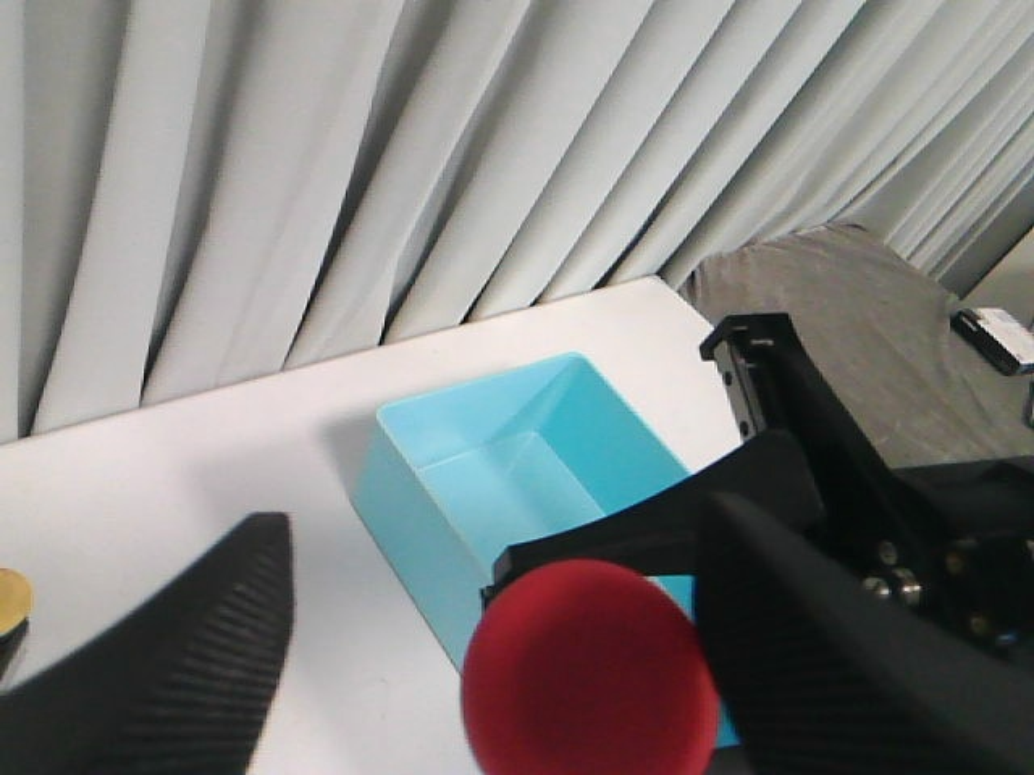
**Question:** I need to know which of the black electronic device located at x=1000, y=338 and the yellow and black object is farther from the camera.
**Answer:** I'd go with the black electronic device.

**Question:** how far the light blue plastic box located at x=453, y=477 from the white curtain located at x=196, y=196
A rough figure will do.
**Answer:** I get 32 cm.

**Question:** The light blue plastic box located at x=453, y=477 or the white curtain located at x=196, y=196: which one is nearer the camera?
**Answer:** It's the white curtain.

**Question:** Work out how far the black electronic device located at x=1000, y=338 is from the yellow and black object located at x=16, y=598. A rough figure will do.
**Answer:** It comes to 152 cm.

